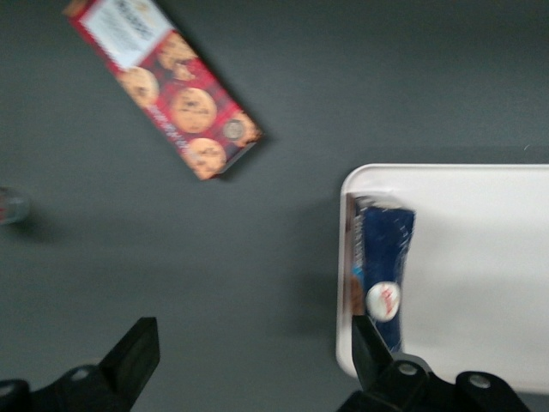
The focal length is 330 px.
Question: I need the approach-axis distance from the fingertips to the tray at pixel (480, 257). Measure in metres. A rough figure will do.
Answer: 0.20 m.

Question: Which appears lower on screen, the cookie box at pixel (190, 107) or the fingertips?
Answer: The fingertips.

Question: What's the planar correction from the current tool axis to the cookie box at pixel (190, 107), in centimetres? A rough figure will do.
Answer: Left 8 cm / up 13 cm.

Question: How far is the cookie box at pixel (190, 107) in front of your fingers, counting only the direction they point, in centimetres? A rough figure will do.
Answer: 21 cm.

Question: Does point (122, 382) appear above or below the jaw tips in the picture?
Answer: Below.

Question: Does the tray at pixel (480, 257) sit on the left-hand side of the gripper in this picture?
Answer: No.

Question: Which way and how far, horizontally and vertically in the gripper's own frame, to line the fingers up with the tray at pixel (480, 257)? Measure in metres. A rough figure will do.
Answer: Right 0.24 m / down 0.03 m.

